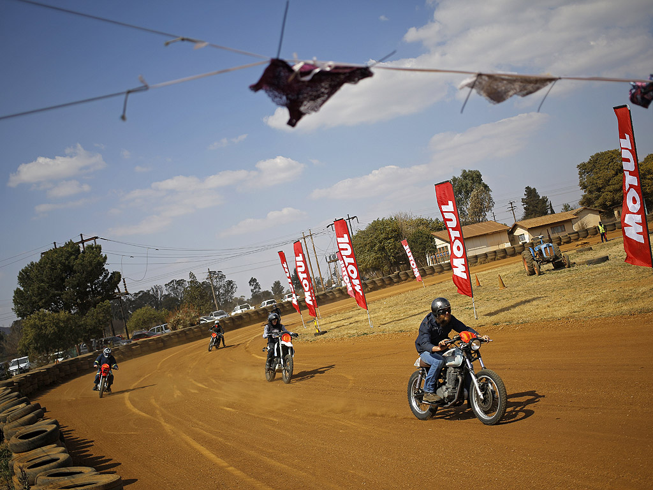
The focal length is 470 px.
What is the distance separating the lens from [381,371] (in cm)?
1165

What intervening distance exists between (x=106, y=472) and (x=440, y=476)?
5.74 meters

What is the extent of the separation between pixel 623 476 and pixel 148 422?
10364mm

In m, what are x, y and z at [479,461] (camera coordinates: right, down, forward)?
(1.74, 2.46, 5.29)

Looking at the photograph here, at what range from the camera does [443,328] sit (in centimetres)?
703

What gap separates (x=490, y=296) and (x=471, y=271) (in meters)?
25.4

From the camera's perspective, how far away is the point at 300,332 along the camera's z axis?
27.4 m

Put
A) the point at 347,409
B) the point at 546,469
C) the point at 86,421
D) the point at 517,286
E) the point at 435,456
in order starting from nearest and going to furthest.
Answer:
the point at 546,469, the point at 435,456, the point at 347,409, the point at 86,421, the point at 517,286

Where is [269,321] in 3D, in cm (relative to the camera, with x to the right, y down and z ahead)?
(-176, 235, 1437)

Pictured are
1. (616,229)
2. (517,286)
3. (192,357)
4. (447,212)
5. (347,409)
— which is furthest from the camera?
(616,229)

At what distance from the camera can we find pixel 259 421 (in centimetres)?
944

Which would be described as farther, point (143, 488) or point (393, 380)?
point (393, 380)

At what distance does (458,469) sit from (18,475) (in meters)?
6.62

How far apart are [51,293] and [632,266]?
57.8m

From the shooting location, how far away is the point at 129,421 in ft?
39.7

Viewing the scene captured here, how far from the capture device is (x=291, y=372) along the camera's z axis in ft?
42.5

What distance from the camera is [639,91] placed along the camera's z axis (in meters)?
4.19

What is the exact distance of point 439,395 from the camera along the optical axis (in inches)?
269

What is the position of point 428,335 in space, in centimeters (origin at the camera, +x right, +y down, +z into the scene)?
(154, 137, 702)

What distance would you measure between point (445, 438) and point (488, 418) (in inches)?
25.3

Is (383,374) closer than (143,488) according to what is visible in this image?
No

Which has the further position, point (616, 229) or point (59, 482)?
point (616, 229)

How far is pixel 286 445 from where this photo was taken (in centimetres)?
741
